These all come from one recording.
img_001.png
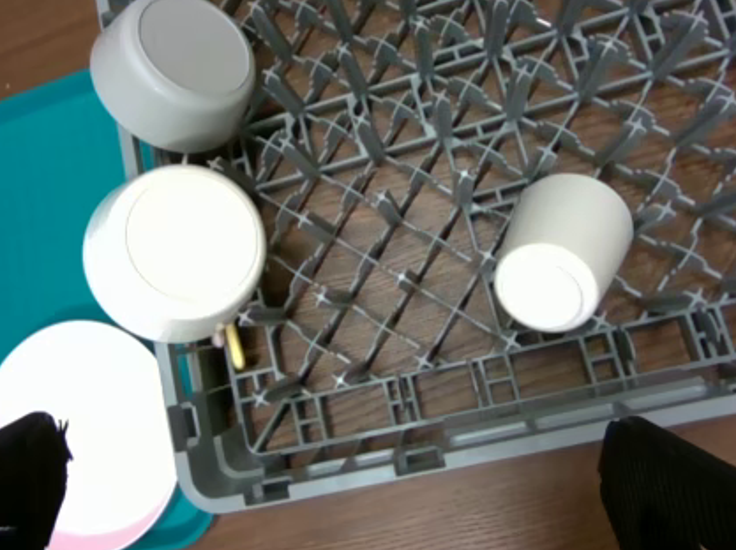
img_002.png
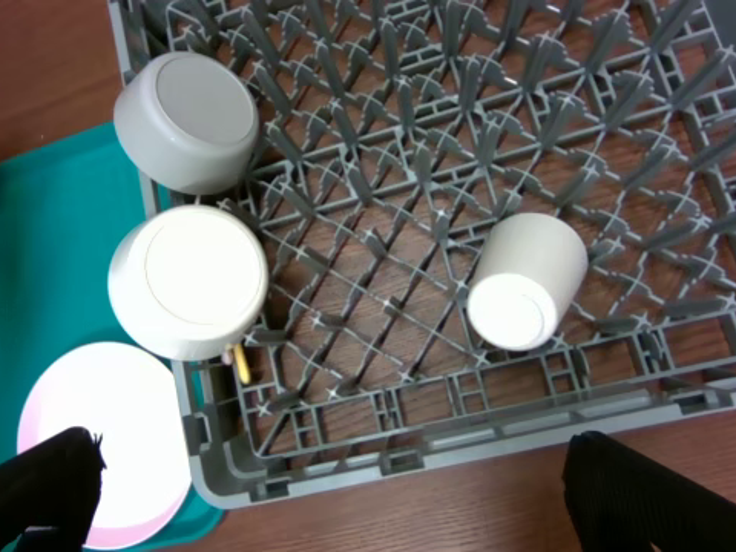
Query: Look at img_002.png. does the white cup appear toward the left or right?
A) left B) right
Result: A
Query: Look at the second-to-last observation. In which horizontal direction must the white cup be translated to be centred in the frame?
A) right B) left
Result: B
